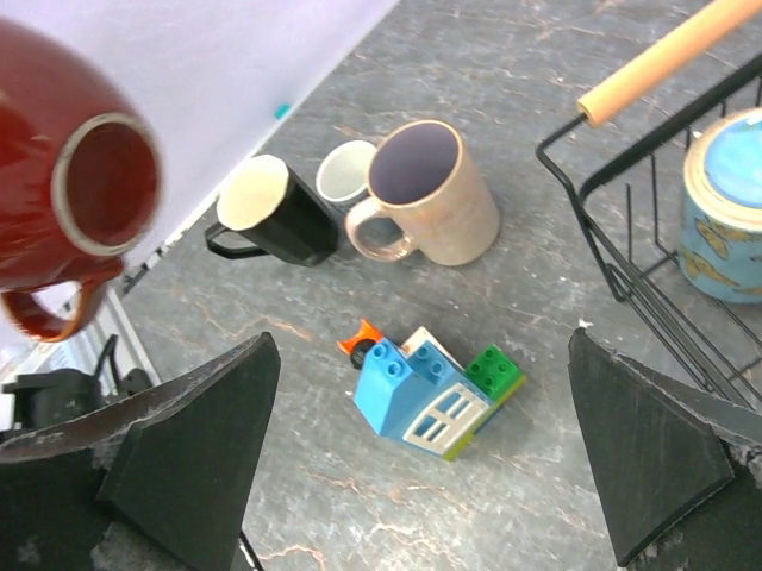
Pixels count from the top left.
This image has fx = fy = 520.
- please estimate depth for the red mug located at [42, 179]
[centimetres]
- approx. 17.0cm
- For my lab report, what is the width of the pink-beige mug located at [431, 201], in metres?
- approx. 0.128m
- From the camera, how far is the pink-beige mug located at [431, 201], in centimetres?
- approx. 40.5cm
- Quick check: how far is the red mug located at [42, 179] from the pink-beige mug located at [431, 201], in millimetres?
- approx. 271mm
